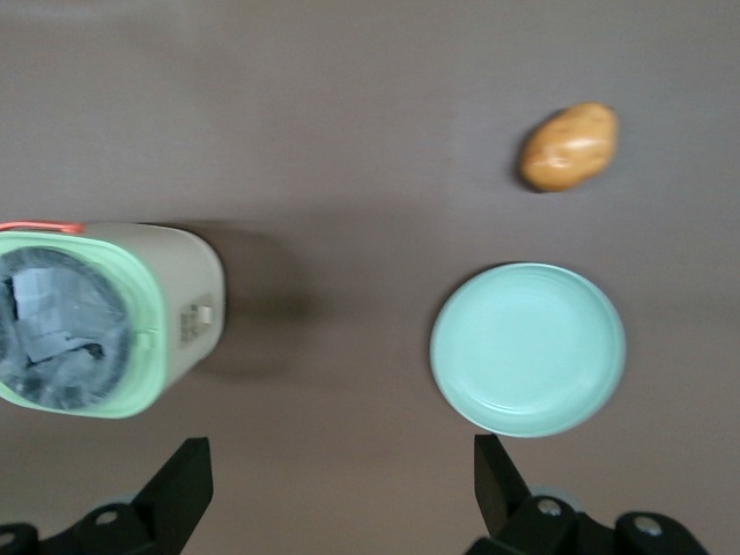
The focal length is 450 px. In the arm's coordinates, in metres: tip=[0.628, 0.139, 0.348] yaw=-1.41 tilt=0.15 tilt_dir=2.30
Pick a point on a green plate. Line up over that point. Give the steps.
Green plate: pixel (527, 349)
Spot straight below the gripper: (406, 261)
Error right in the image ≈ 0.133 m
Error up in the image ≈ -0.098 m
Image right, in the arm's axes = (cos(yaw), sin(yaw)) = (cos(-1.41), sin(-1.41)) = (0.160, -0.987)
Image up, in the arm's axes = (-sin(yaw), cos(yaw)) = (0.987, 0.160)
Move = error right · image right + error up · image up = 0.133 · (0.160, -0.987) + (-0.098) · (0.987, 0.160) = (-0.075, -0.147) m
Target = tip + move = (0.628, 0.139) + (-0.075, -0.147) = (0.553, -0.008) m
Length of the move = √((-0.075)² + (-0.147)²) = 0.165 m
Lined up before moving (within 0.02 m)? 0.165 ≥ 0.02, so no
